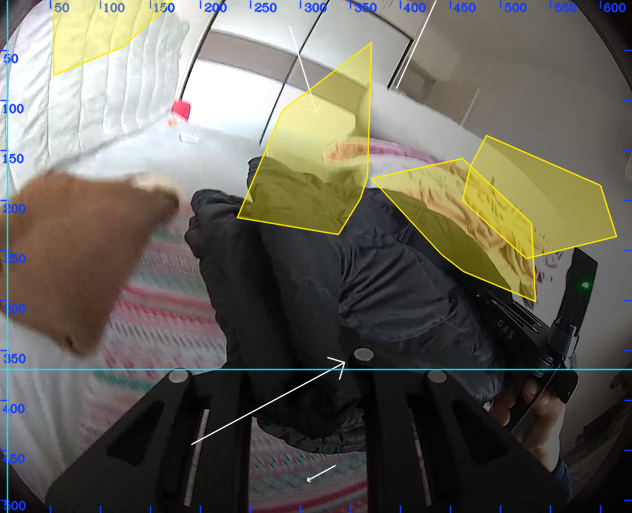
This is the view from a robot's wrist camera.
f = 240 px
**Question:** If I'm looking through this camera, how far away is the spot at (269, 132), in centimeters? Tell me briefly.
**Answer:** Estimated at 198.6 cm.

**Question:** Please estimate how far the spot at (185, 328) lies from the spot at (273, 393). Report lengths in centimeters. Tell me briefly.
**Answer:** Roughly 29.3 cm in a straight line.

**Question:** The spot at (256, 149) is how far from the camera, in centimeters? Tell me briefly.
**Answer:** Approximately 124.4 cm.

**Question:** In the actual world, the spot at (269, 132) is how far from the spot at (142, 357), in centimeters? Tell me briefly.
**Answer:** That's roughly 211.6 cm.

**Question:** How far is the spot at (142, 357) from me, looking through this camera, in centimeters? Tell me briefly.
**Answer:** Somewhere near 23.4 cm.

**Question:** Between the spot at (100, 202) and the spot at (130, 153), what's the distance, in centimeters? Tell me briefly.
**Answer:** 48.9 cm

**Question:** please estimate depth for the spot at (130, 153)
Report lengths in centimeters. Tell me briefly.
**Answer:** Depth: 61.4 cm.

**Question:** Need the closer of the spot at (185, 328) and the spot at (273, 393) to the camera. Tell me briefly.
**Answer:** Closer: the spot at (273, 393)

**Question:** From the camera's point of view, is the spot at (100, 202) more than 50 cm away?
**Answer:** no

